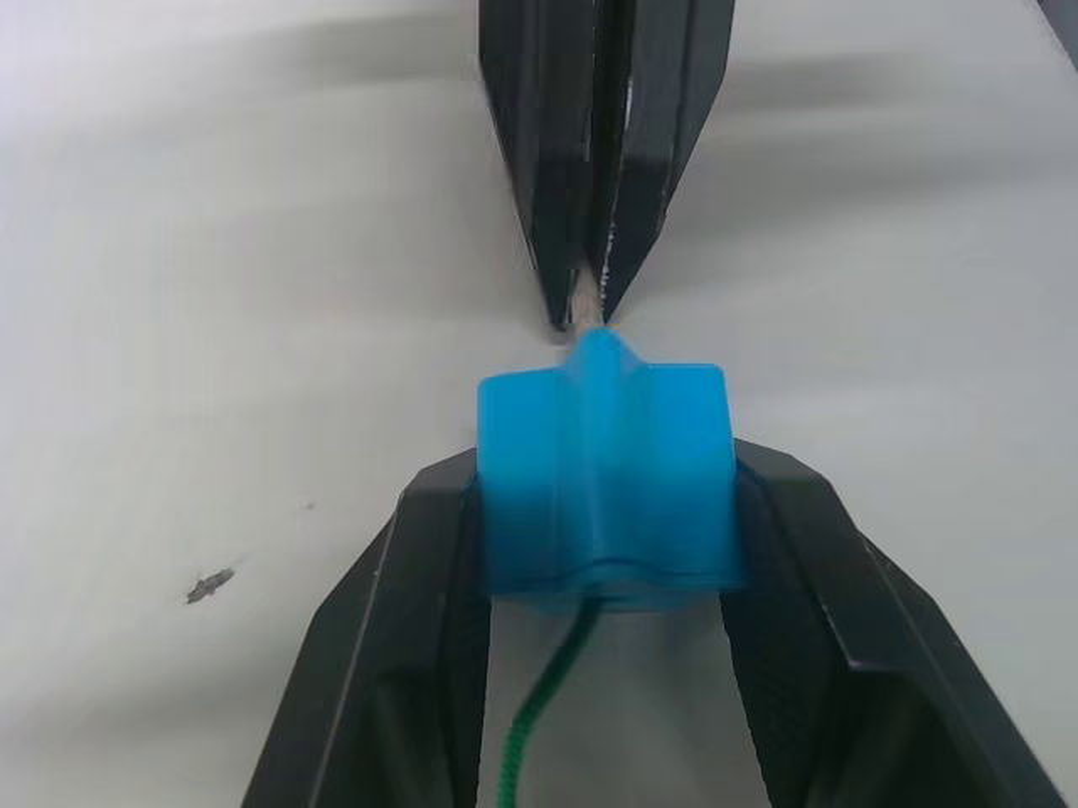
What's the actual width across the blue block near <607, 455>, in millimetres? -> 30 mm
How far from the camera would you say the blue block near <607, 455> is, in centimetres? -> 7.7 cm
